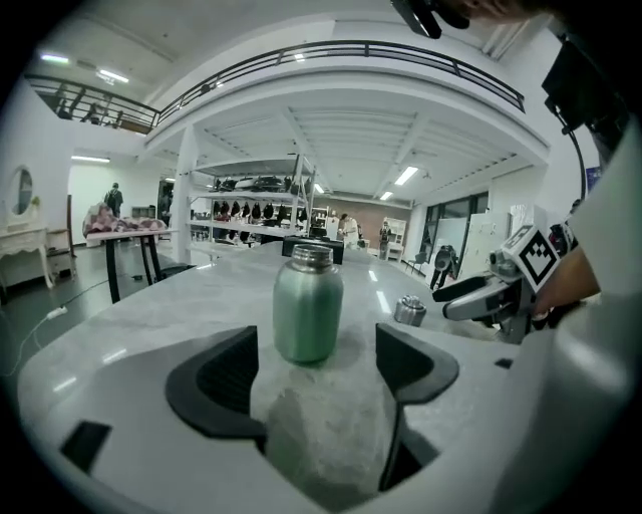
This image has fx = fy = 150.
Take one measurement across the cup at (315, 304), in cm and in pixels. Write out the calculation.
Actual size ≈ 6.9 cm
Edges: (273, 304), (341, 304)
Size in pixels = 341 − 273 = 68 px
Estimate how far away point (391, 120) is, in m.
1.748
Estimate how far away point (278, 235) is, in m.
1.646
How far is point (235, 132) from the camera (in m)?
2.397
